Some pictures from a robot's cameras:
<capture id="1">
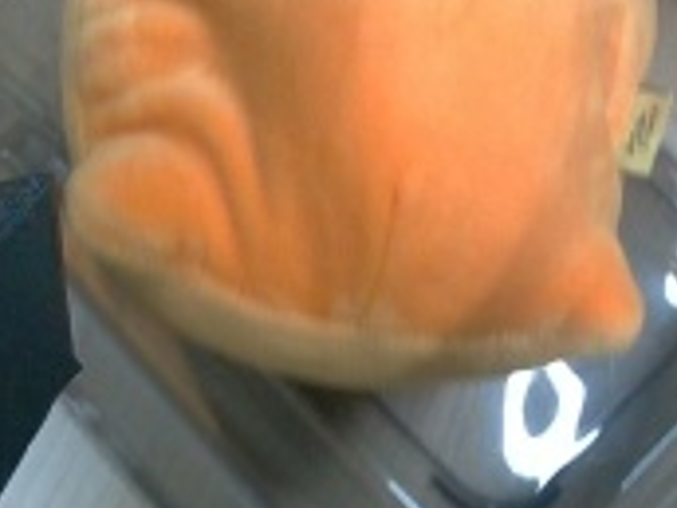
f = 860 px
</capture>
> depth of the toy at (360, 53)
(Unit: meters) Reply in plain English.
Relative to the camera, the toy at (360, 53) sits at a depth of 0.136 metres.
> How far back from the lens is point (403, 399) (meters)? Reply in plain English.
The scene depth at point (403, 399) is 0.231 metres.
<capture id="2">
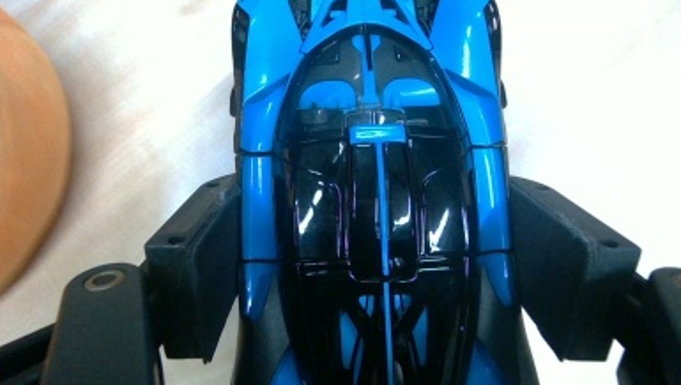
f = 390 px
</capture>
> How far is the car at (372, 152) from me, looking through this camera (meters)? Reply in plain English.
The car at (372, 152) is at a depth of 0.083 metres.
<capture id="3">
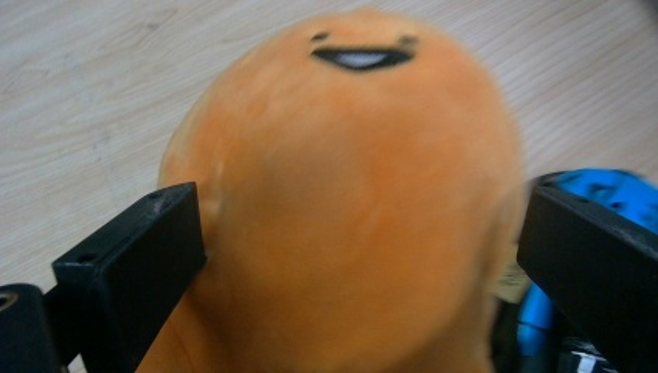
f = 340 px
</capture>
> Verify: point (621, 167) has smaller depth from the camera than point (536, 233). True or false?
false
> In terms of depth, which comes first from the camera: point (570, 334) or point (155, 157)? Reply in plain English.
Between point (570, 334) and point (155, 157), the one that comes first in depth is point (570, 334).
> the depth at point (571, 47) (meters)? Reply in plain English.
The depth of point (571, 47) is 0.204 metres.
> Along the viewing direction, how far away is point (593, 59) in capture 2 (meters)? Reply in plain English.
Point (593, 59) in capture 2 is at a depth of 0.156 metres.
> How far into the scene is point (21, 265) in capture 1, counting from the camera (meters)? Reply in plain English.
The camera's distance to point (21, 265) in capture 1 comes out to 0.090 metres.
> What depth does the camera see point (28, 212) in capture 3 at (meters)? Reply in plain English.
In camera coordinates, point (28, 212) in capture 3 has a depth of 0.198 metres.
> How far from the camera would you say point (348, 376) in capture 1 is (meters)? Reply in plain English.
The camera sees point (348, 376) in capture 1 at a depth of 0.159 metres.
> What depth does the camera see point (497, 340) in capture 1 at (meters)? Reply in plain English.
Point (497, 340) in capture 1 appears at a camera distance of 0.152 metres.
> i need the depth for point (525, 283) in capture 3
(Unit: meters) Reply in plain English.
The camera's distance to point (525, 283) in capture 3 comes out to 0.131 metres.
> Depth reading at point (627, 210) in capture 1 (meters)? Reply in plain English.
Point (627, 210) in capture 1 appears at a camera distance of 0.242 metres.
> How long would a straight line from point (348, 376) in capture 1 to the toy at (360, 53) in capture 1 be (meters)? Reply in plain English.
Taking depth into account, point (348, 376) in capture 1 and the toy at (360, 53) in capture 1 are 0.059 metres apart.
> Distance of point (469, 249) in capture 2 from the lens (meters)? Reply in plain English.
The picture puts point (469, 249) in capture 2 at a depth of 0.082 metres.
